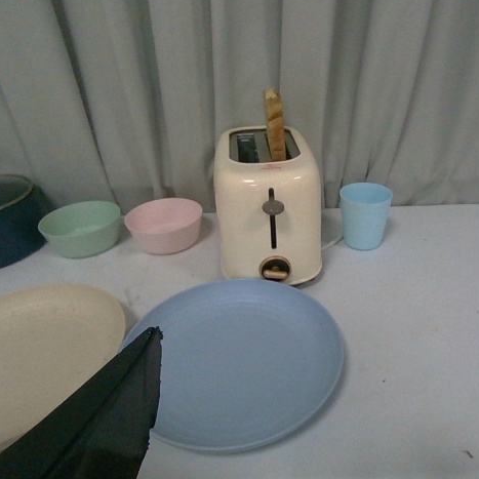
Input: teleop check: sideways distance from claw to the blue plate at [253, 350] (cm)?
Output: 3.6 cm to the left
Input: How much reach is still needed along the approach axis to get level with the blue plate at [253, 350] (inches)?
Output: approximately 9.8 in
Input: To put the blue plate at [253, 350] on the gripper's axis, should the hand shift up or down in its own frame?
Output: down
